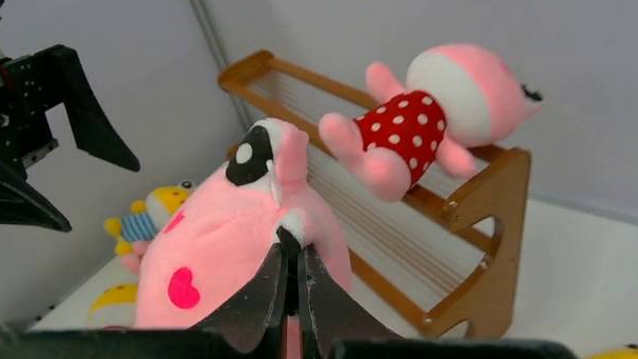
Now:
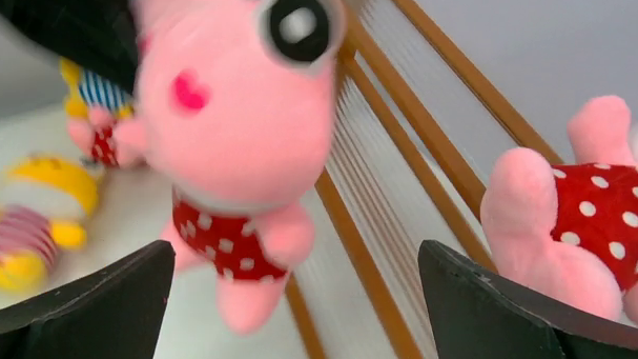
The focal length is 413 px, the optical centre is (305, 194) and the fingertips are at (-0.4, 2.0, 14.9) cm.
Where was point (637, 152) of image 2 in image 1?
[405, 82]
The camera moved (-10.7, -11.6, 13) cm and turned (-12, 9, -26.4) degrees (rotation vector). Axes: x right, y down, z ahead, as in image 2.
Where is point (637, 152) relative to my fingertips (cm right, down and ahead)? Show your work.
Same point in image 1: (405, 82)
Lens distortion: small
Corrected for the turn = (405, 82) rotated by (12, -9, 26.4) degrees = (405, 36)
Parallax in x = 405 - 637 = -232 px
Pixels from centre = 405 - 305 = 100 px
Depth = (focal length * move right - pixels from centre * move ahead) / parallax = (413 * (-10.7) - 100 * 13) / (-232) = (-4419.1 - 1300) / (-232) = -5719.1 / (-232) = 24.7 cm
Right of the camera: about 20.1 cm
Down from the camera: about -2.5 cm
From the fingertips = (right, down, depth) - fingertips = (20.1, -2.5, 24.7) - (-0.4, 2.0, 14.9) = (20.5, -4.5, 9.8) cm
Between the fingers? no
